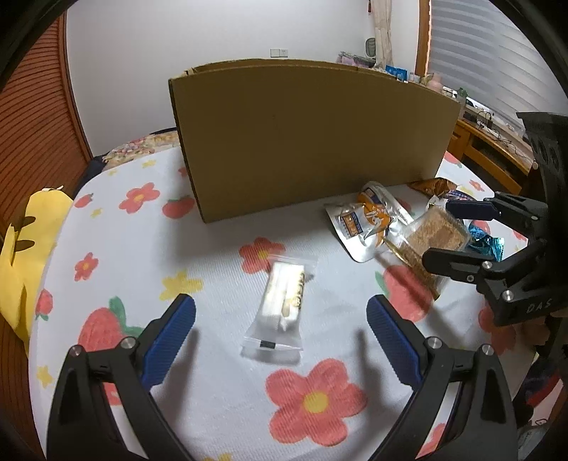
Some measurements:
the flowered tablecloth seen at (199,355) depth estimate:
10.6 cm
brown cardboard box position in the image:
(312,138)
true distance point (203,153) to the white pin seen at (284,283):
Not in this picture
